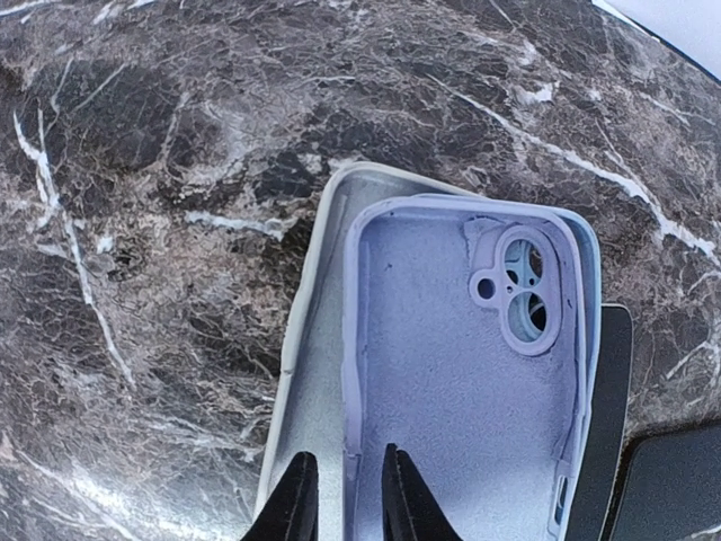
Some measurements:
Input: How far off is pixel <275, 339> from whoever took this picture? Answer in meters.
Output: 0.143
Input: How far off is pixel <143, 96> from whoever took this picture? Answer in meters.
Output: 0.152
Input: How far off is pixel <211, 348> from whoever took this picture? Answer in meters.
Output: 0.141
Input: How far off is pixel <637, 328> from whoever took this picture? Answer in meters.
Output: 0.151
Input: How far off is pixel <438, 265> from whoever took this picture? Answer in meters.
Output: 0.113
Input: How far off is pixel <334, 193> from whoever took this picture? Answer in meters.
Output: 0.121
